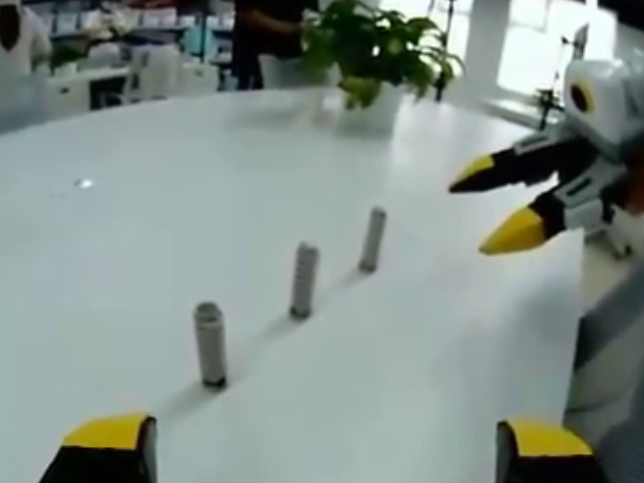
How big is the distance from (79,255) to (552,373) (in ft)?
1.365

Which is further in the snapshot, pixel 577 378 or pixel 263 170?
pixel 263 170

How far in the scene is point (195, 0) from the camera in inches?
129.97

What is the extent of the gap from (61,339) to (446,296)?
309 mm

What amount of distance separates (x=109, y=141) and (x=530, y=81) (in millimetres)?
4991

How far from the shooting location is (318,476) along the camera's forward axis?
16.3 centimetres

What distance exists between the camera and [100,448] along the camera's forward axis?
79 millimetres

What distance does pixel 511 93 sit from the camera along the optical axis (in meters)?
4.241

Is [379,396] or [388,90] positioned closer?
[379,396]

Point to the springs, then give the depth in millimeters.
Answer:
[302, 280], 252 millimeters

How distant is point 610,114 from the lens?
0.197m

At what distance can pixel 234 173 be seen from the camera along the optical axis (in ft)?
1.735

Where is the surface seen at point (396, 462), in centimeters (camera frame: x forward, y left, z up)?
(17.3, -3.9, -11.7)

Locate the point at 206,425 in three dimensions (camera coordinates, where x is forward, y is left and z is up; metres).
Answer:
(0.181, 0.064, -0.099)

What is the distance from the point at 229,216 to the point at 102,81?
2.825 metres

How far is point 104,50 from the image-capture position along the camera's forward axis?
3031 millimetres

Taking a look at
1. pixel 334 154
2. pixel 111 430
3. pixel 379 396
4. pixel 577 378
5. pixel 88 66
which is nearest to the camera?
pixel 111 430

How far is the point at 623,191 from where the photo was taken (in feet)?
0.725
